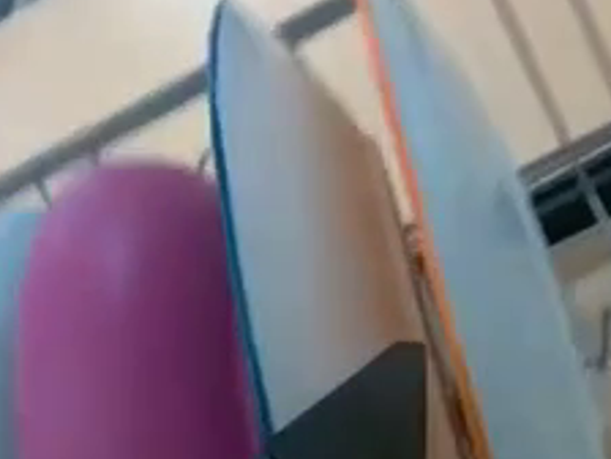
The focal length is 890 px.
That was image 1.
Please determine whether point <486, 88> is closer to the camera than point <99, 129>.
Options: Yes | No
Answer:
No
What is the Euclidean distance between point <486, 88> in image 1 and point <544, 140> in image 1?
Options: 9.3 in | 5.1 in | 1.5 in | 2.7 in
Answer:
2.7 in
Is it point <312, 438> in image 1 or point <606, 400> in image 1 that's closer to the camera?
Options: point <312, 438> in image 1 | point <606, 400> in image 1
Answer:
point <312, 438> in image 1
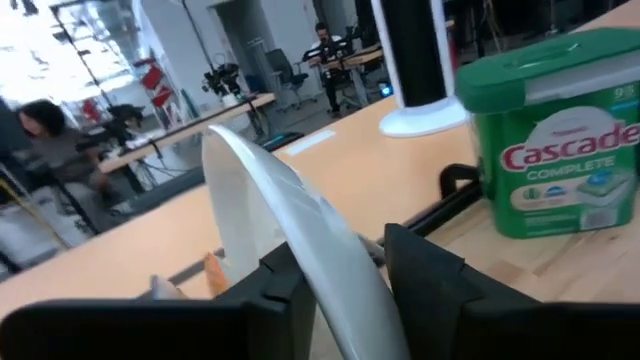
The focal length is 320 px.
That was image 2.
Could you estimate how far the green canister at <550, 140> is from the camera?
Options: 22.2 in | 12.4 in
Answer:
12.4 in
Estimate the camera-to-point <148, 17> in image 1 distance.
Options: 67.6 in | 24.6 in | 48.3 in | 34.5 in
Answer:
34.5 in
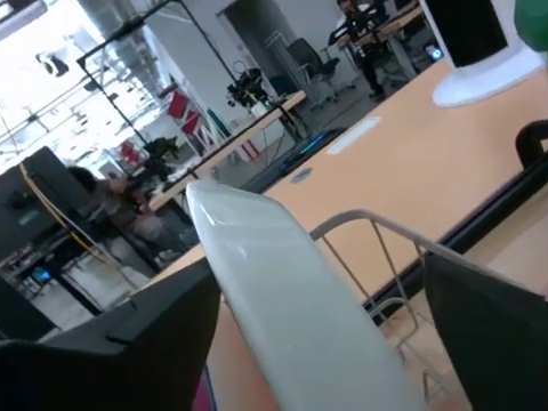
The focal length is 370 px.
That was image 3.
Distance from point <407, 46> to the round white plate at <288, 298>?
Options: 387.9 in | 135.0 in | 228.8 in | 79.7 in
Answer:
135.0 in
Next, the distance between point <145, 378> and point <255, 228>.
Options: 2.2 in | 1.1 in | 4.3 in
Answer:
2.2 in
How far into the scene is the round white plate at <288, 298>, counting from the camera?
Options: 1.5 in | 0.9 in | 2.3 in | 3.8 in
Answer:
3.8 in
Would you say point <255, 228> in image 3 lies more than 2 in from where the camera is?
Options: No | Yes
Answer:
Yes
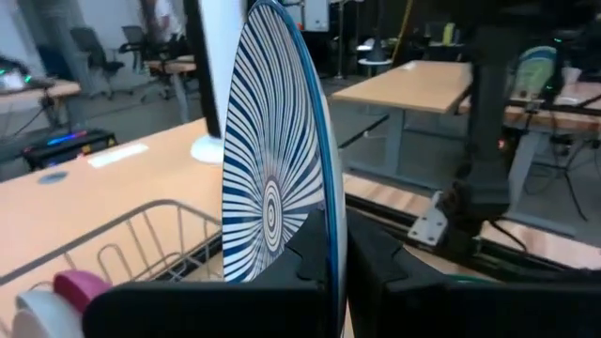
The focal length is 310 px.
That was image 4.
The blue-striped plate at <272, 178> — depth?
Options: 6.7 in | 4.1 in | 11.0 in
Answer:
6.7 in
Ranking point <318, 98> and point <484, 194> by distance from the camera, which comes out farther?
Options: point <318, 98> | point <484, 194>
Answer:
point <484, 194>
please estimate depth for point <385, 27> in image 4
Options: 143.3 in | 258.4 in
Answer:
143.3 in
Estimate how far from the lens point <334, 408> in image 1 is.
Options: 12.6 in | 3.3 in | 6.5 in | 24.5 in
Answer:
3.3 in
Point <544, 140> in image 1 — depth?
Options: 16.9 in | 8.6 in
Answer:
16.9 in
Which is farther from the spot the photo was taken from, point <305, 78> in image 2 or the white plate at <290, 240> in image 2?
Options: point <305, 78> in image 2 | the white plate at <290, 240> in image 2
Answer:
point <305, 78> in image 2
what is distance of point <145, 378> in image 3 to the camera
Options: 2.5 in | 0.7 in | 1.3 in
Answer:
2.5 in
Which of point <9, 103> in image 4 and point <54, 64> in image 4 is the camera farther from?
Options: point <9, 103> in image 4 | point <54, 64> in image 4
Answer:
point <54, 64> in image 4
